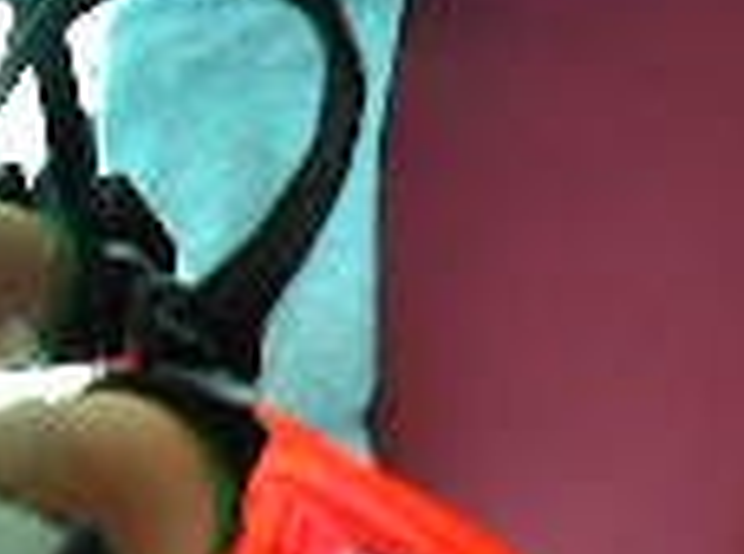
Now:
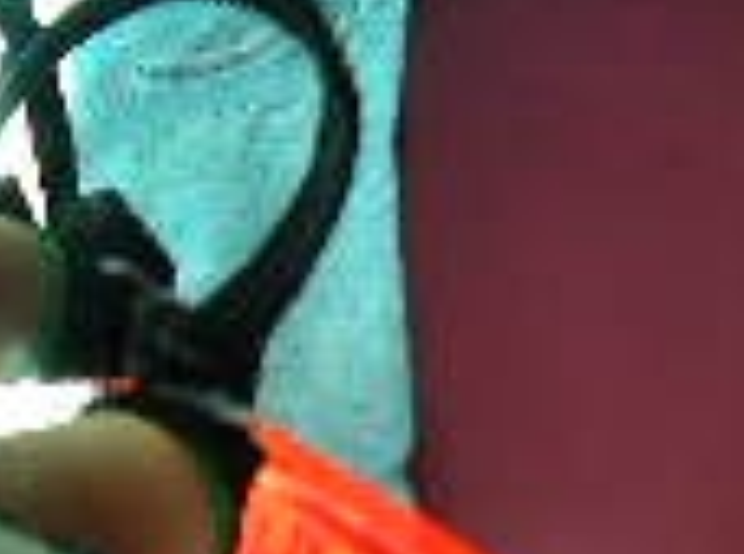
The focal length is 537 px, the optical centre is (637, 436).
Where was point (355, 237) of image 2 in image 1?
[344, 227]
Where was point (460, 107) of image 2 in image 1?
[431, 131]
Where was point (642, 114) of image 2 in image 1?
[567, 147]
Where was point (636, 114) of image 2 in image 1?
[562, 147]
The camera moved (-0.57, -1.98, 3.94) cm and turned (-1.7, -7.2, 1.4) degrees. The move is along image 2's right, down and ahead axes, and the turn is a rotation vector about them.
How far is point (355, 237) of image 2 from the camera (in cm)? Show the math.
Match in image 1: (344, 227)
Lens distortion: too large to triangulate
Depth by eye ≈ 13.7 cm
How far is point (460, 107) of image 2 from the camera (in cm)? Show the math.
Match in image 1: (431, 131)
Lens distortion: too large to triangulate
Depth by eye ≈ 11.9 cm
